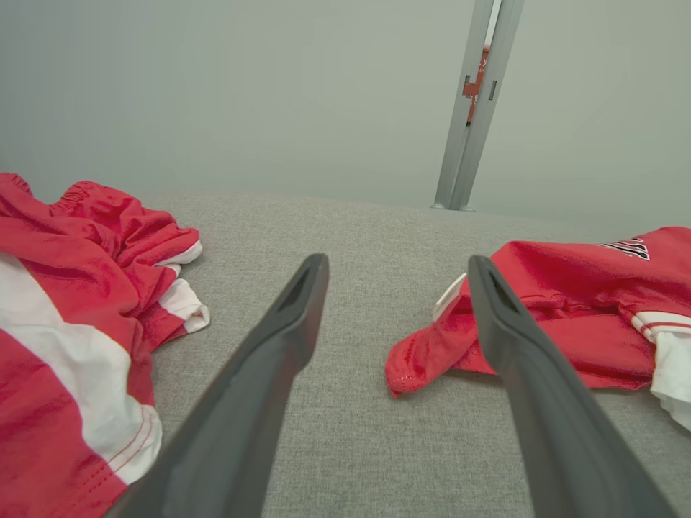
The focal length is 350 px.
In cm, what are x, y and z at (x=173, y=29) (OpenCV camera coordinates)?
(-28.7, -38.3, 59.6)

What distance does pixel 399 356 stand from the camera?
0.21 meters

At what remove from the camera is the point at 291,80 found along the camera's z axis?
62.8 centimetres

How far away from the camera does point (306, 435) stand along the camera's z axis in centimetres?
19.2

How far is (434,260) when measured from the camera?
12.77 inches

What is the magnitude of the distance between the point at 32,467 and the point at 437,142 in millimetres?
680

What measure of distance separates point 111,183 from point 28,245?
1.948 feet

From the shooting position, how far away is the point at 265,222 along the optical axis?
1.218 ft

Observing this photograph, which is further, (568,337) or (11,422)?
(568,337)

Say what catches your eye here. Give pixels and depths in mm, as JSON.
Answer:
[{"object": "garment", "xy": [617, 303], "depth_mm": 239}]

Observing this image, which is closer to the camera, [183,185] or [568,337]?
[568,337]

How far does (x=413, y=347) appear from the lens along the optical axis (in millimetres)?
213

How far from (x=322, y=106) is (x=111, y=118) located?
395mm

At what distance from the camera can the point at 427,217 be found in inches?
16.03

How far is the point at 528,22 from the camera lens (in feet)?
1.80

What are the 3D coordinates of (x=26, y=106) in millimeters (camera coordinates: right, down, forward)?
(-589, -282, 680)

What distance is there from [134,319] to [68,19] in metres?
0.68

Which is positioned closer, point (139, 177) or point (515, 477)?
point (515, 477)
